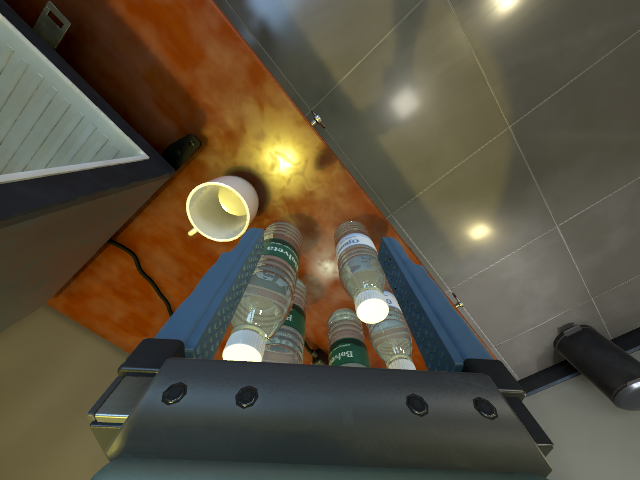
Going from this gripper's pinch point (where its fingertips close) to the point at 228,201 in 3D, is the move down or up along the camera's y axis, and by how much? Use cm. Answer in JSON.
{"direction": "up", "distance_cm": 6.3}

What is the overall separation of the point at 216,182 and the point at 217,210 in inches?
3.61

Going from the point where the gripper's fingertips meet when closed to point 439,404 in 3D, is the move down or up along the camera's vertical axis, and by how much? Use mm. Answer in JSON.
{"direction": "down", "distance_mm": 34}

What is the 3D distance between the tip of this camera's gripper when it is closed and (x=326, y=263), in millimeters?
265

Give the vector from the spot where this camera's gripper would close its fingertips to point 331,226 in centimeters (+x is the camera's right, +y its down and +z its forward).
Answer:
(1.8, -2.5, 23.2)

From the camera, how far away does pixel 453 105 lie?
99.1 centimetres

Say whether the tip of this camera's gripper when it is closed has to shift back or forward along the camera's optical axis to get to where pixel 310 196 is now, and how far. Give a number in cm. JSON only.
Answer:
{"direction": "forward", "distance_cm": 21.1}

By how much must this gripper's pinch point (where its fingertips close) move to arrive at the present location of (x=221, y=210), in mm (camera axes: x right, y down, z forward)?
(-157, -49, 208)

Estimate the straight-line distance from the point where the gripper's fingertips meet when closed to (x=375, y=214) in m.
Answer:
0.24

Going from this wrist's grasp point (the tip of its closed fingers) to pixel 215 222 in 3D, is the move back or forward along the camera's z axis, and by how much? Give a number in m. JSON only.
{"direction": "forward", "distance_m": 0.184}

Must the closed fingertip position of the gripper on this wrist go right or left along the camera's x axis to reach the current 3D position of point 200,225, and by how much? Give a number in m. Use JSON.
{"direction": "left", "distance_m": 0.162}

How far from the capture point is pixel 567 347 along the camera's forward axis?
1.46 metres

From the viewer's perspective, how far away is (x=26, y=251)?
0.21m

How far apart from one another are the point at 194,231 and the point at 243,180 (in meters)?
0.10

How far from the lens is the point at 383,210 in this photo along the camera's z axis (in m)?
1.18

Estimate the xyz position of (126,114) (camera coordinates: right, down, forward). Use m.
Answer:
(-0.269, -0.174, 0.332)

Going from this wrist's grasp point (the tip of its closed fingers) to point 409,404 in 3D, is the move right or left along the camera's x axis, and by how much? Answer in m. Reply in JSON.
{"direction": "right", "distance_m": 0.018}

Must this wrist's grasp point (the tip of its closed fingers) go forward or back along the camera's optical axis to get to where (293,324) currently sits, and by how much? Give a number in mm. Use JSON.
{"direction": "forward", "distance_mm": 164}

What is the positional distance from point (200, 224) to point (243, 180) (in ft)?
0.28

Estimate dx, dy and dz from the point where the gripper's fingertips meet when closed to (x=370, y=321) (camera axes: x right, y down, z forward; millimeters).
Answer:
(49, 78, 69)
